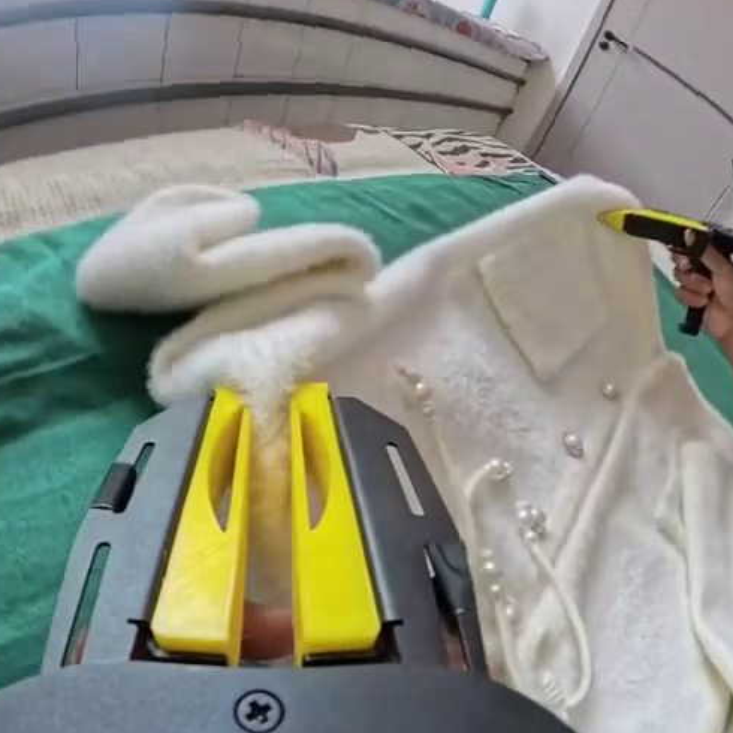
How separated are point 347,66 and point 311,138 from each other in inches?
35.29

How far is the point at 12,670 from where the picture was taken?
0.427ft

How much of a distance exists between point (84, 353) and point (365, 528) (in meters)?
0.276

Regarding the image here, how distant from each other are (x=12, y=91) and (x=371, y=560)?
44.87 inches

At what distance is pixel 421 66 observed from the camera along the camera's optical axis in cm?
153.9

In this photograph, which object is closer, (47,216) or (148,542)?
(148,542)

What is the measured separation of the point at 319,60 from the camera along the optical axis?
1188 mm

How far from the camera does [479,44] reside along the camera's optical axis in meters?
1.674

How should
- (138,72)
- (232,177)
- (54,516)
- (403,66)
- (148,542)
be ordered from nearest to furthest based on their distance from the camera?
(148,542), (54,516), (232,177), (138,72), (403,66)

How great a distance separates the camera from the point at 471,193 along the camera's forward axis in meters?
0.699

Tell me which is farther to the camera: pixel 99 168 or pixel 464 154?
pixel 464 154

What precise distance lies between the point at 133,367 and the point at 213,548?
253mm

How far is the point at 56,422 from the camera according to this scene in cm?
23.3

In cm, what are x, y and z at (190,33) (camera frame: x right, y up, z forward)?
(-40.1, 87.9, 82.9)

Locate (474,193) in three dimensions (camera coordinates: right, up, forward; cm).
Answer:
(19.8, 29.8, 70.3)

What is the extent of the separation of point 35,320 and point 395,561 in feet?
1.035

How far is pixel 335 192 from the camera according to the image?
1.730 feet

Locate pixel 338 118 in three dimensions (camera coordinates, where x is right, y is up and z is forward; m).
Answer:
(-0.068, 0.939, 1.453)

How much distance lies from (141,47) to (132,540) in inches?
46.55

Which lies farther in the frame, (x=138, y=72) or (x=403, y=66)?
(x=403, y=66)

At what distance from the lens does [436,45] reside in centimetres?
149.7

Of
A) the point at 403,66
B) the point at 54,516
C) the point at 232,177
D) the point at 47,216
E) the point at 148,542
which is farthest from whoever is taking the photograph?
the point at 403,66

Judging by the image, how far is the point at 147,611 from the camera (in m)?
0.056
